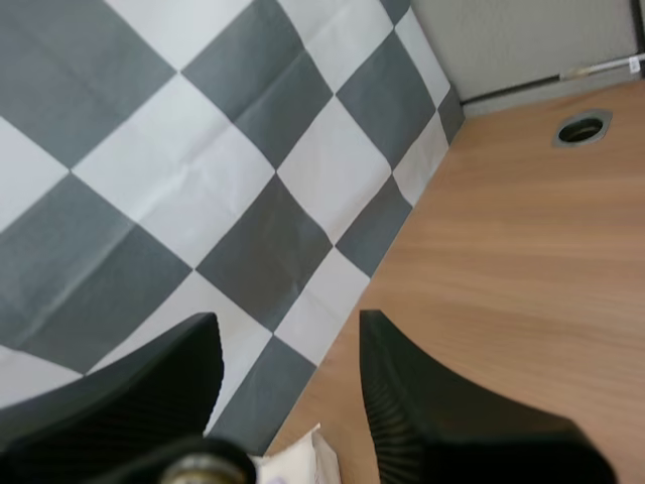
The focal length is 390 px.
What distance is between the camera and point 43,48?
1.173 ft

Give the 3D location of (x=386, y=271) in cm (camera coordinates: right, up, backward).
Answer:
(8.5, -4.7, -59.0)

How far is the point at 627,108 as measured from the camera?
527 millimetres

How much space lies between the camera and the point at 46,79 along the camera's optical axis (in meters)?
0.358

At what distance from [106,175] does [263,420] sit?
0.350 metres

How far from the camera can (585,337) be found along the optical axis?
0.364 m

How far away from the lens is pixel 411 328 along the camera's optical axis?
492 millimetres

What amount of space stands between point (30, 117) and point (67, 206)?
0.084 meters

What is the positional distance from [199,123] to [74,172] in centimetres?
13.4

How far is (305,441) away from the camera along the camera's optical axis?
405mm

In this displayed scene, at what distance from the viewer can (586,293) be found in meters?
0.391

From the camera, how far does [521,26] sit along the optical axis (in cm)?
57.9

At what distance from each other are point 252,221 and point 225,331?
0.461ft

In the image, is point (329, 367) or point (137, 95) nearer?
point (137, 95)

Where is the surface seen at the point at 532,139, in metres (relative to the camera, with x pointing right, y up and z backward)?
(0.313, 0.156, -0.600)

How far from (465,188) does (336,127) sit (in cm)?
22.6

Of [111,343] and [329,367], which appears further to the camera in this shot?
[329,367]

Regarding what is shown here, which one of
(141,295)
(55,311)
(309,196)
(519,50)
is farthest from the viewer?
(519,50)

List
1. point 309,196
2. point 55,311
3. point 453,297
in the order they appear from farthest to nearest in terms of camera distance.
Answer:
point 309,196 > point 453,297 > point 55,311

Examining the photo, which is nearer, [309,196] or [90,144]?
[90,144]

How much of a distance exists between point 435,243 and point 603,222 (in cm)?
20.5

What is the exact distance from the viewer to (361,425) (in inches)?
17.28

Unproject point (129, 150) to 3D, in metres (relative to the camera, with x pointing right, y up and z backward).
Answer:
(-0.203, 0.091, -0.394)
